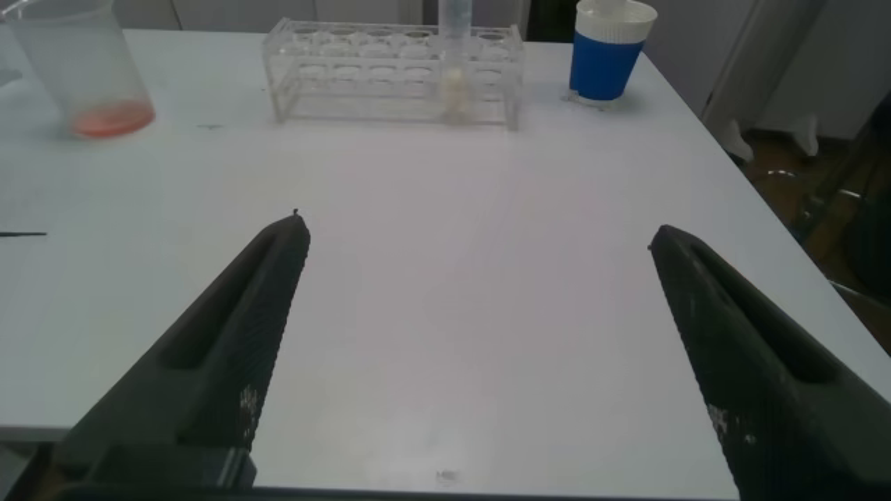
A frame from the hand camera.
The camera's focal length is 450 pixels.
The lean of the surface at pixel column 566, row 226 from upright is 90 degrees.
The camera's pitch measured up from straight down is 46 degrees.
